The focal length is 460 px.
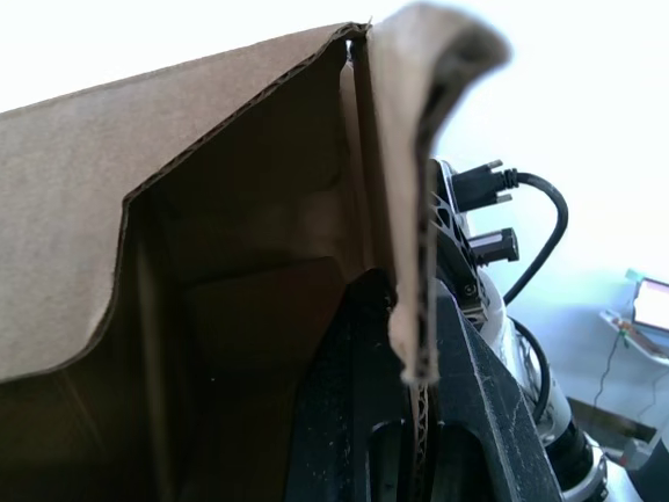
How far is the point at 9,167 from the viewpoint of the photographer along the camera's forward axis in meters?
0.07

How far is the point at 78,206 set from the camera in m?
0.06

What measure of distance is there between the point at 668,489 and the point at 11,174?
409mm

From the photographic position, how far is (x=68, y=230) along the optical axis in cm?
6.1

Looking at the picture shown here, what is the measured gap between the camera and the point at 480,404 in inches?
2.49

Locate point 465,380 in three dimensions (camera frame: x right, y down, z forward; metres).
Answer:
(0.019, 0.019, 0.066)

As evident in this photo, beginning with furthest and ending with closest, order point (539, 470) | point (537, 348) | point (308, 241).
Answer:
point (537, 348) > point (308, 241) > point (539, 470)

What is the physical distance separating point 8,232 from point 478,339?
2.76 inches

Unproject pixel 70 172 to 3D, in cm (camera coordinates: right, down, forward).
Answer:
(-3.7, -1.1, 6.4)

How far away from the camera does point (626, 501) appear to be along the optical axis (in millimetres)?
310

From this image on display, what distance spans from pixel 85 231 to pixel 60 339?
14 mm

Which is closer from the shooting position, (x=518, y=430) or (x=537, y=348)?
(x=518, y=430)

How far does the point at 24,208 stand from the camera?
6.4 centimetres

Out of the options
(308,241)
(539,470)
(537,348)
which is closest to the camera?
(539,470)

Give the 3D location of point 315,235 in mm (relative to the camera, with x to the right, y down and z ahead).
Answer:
(-6, -5, 140)

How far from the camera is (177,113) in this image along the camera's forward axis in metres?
0.06

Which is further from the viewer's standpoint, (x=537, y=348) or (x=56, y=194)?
(x=537, y=348)

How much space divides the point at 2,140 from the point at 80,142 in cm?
1.5

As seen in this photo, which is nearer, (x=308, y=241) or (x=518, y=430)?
(x=518, y=430)

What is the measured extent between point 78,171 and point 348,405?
0.05 metres

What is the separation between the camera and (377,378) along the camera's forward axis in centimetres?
6.6

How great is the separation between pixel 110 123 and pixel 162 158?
1.3 centimetres

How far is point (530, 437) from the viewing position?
6.1cm
